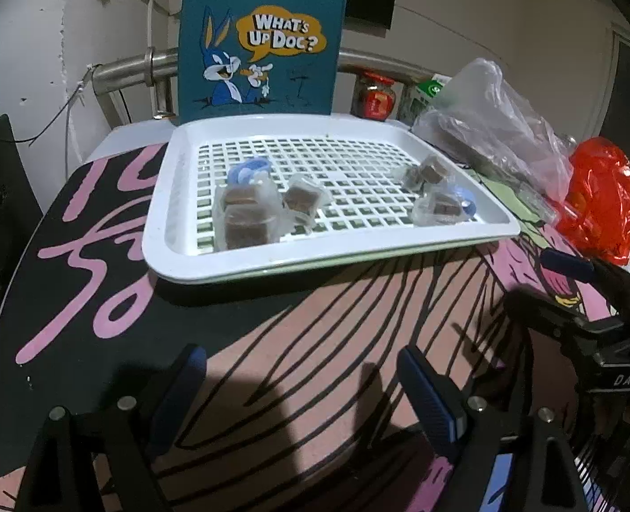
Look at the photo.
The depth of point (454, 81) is 37.6cm.
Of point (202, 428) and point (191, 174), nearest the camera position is point (202, 428).
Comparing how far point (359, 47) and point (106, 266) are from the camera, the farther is point (359, 47).
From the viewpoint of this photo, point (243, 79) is 36.1cm away.
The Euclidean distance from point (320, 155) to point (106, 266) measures 24.0cm.
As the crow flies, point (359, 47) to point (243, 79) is 144.2cm.
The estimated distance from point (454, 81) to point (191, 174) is 46.4cm.
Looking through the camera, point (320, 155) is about 29.4cm away.
